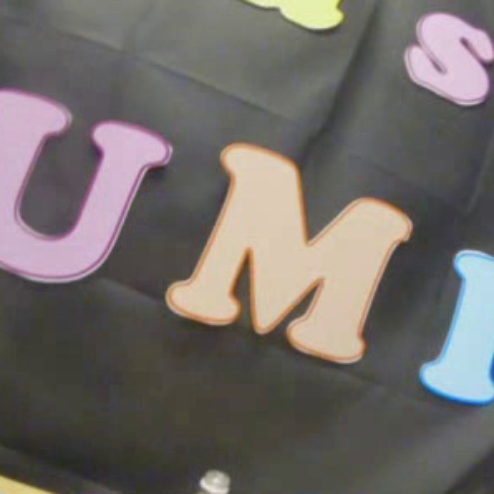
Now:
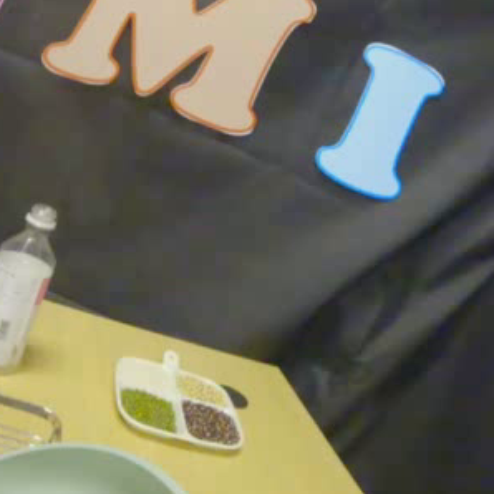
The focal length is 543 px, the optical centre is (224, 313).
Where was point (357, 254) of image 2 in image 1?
[461, 457]
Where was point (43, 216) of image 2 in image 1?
[217, 482]
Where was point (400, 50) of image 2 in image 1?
[486, 254]
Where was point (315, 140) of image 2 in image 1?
[418, 357]
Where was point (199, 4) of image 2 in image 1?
[309, 233]
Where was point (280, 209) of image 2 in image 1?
[390, 425]
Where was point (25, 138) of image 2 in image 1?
[148, 369]
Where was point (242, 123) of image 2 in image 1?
[353, 351]
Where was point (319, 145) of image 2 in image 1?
[421, 362]
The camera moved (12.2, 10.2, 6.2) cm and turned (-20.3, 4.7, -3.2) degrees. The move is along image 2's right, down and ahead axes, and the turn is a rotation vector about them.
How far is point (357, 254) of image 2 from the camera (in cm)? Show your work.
In image 1: (461, 457)
Lens distortion: too large to triangulate
Depth ≈ 91.1 cm
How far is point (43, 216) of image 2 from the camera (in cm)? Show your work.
In image 1: (217, 482)
Lens distortion: too large to triangulate
Depth ≈ 52.6 cm
